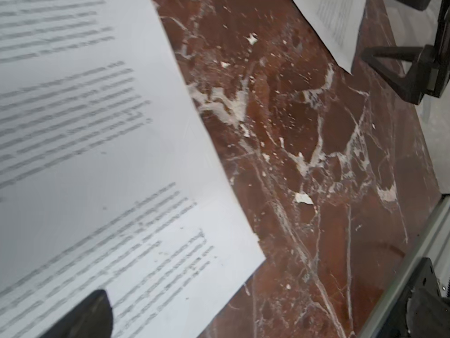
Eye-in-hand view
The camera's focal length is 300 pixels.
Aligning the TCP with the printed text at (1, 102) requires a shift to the left.
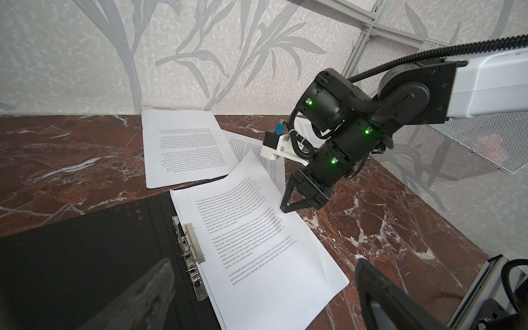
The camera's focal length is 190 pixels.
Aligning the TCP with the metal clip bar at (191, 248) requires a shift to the left.
